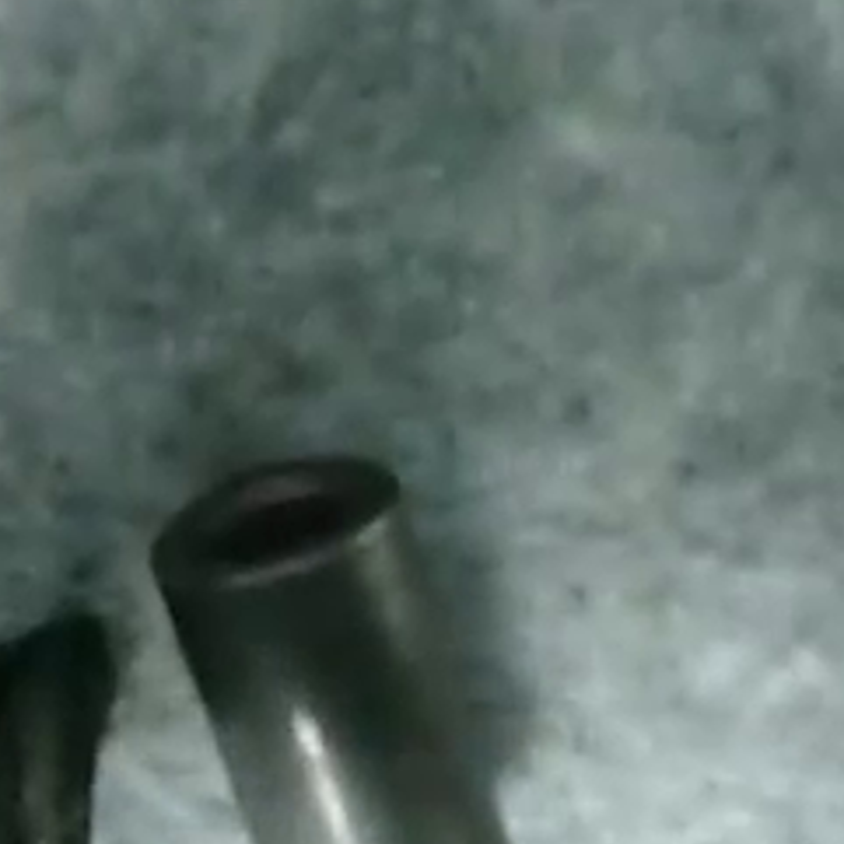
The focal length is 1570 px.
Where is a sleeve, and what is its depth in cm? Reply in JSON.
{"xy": [330, 712], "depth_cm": 9.8}
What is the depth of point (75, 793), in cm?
10.3
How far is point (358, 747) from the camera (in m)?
0.099
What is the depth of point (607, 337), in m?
0.104
